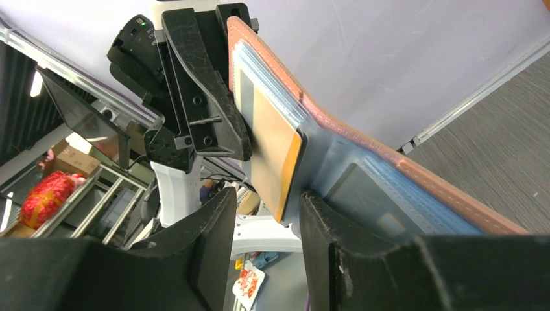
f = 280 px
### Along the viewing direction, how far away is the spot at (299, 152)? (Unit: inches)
The camera is 4.2 in from the spot at (299, 152).

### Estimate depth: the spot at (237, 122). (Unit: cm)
Depth: 14.9 cm.

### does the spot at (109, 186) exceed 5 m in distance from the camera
no

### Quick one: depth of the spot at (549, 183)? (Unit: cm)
It's about 35.3 cm away.

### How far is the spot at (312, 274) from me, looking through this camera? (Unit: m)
Roughly 0.098 m from the viewpoint.

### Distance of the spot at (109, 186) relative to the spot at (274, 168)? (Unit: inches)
They're about 171.5 in apart.

